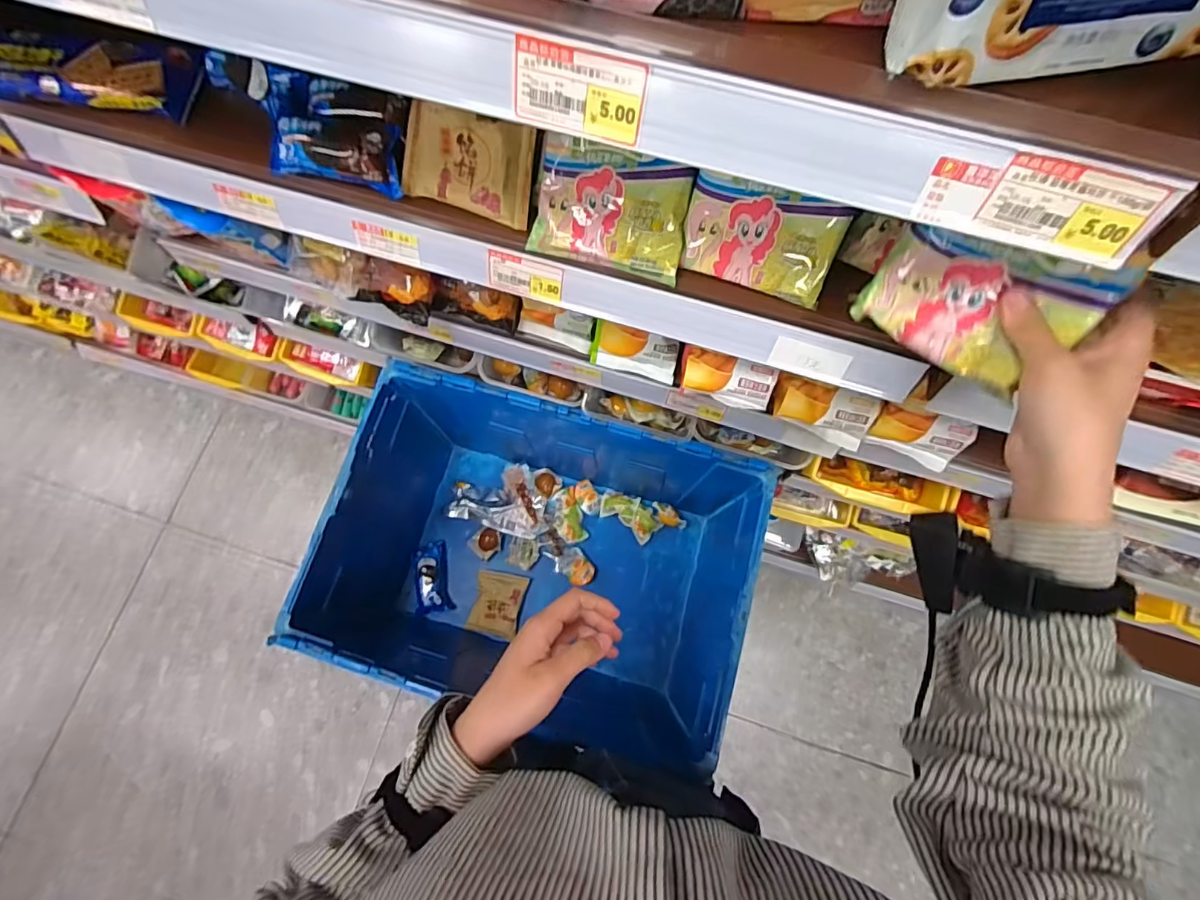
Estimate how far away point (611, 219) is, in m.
0.42
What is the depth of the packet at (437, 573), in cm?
93.7
